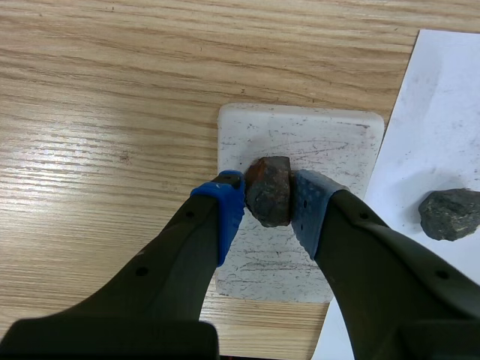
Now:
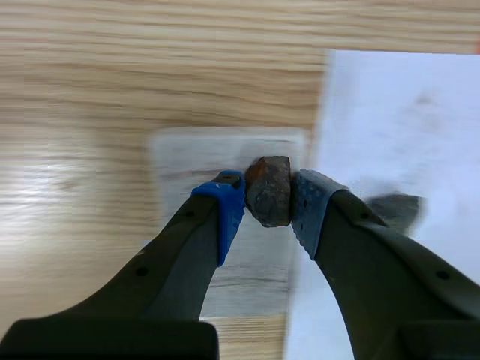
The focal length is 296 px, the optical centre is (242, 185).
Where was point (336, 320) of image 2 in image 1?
hidden
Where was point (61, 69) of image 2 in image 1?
[135, 34]
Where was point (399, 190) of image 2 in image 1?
[469, 187]
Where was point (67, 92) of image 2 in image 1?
[138, 59]
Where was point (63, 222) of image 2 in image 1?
[116, 193]
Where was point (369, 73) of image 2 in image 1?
[458, 57]
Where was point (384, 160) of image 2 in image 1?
[456, 154]
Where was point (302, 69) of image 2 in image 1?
[386, 49]
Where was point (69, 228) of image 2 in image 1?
[121, 199]
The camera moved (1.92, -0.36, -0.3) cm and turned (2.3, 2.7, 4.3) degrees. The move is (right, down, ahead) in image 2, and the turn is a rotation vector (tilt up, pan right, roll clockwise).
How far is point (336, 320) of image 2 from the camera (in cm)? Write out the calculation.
Same point in image 1: hidden, so can't triangulate
Depth ≈ 17.2 cm
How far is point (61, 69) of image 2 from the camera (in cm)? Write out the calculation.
Same point in image 1: (135, 34)
Lens distortion: small
Corrected for the turn = (135, 34) rotated by (-2.3, -2.7, -4.3) degrees = (110, 55)
Disparity in x = 110 - 61 = 49 px
Pixels from centre = 110 - 242 = -132 px
Depth = (focal length * move right - pixels from centre * move ahead) / disparity = (296 * 1.92 - (-132) * (-0.3)) / 49 = (568.32 - 39.6) / 49 = 528.72 / 49 = 10.8 cm
